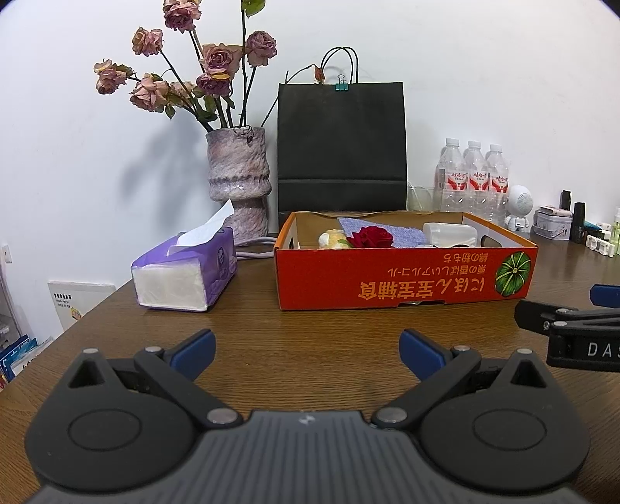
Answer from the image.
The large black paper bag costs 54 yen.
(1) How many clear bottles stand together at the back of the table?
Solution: Three
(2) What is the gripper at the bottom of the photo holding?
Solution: Nothing
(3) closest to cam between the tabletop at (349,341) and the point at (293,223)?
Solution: the tabletop at (349,341)
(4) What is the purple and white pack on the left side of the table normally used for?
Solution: It holds tissues that people pull out for wiping or cleaning.
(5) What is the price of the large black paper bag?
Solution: The large black paper bag costs 54 yen.
